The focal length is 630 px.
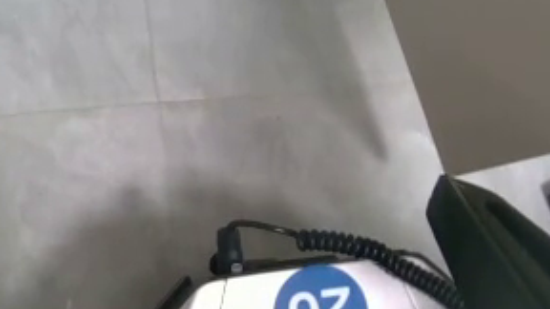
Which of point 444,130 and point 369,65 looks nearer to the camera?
point 444,130

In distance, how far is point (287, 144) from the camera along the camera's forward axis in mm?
929

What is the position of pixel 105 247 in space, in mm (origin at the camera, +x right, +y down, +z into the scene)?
(-232, 125, 824)

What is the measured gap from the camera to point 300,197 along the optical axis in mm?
926

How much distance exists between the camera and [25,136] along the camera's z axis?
80.4 centimetres

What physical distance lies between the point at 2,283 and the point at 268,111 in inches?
17.48

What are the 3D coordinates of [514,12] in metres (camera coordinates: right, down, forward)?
(0.231, -0.138, 0.693)

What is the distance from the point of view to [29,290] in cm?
78.4

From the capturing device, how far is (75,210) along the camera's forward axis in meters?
0.815

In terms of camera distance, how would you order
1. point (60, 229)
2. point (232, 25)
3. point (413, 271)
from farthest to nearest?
point (232, 25), point (60, 229), point (413, 271)

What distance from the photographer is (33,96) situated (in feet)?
2.669

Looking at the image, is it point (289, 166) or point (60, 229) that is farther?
point (289, 166)

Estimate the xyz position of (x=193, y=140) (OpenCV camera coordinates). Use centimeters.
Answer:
(-11.7, -2.1, 88.2)

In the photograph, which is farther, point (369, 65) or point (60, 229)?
point (369, 65)

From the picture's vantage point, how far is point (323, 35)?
968 millimetres

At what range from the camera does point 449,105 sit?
81.4cm

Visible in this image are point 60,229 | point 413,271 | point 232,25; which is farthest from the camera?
point 232,25

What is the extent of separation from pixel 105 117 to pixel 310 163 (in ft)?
0.992

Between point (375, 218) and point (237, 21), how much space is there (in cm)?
35.1

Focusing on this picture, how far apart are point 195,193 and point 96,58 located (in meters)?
0.232

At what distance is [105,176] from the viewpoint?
835 mm

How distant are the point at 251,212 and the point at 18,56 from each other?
385mm

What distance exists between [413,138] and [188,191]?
1.166 feet
